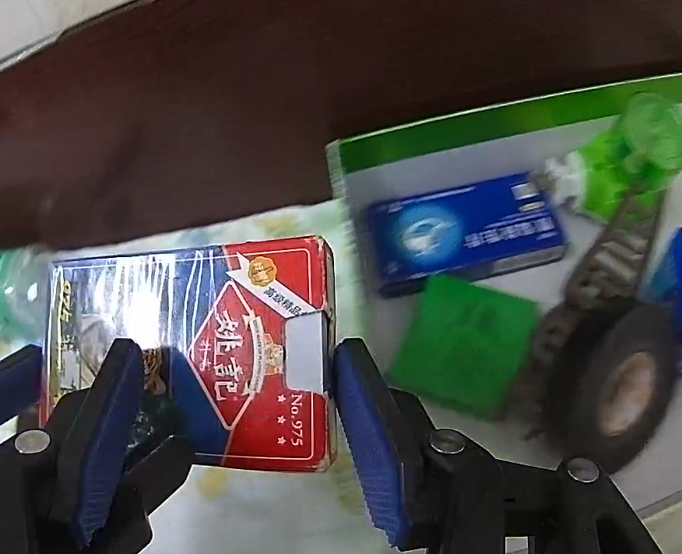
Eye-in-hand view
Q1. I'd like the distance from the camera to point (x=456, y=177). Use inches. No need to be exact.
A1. 11 inches.

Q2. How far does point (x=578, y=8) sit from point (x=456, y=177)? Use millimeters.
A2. 122 millimeters.

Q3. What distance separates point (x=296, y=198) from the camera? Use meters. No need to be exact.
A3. 0.29 meters.

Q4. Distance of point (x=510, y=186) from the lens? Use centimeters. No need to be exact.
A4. 26 centimeters.

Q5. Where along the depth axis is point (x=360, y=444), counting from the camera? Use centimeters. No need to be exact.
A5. 9 centimeters.

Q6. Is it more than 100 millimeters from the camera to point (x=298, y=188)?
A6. Yes.

